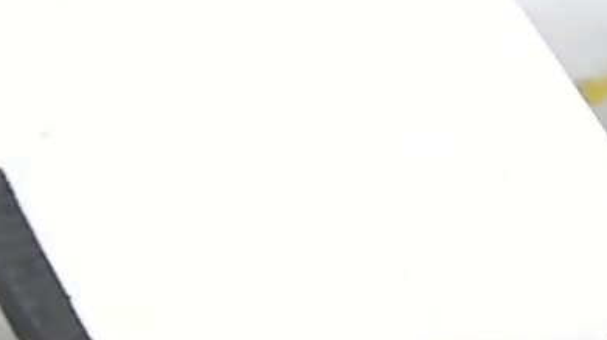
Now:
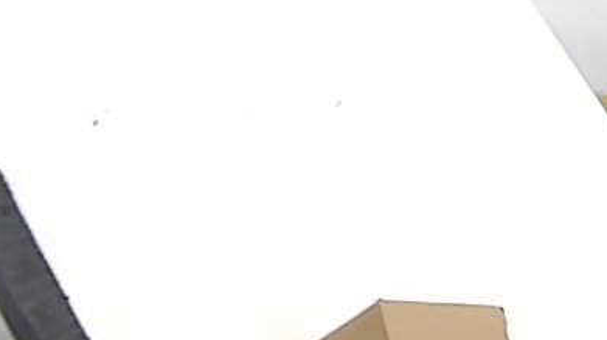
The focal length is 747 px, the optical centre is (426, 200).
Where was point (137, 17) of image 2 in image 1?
[95, 23]
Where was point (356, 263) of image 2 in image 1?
[329, 274]
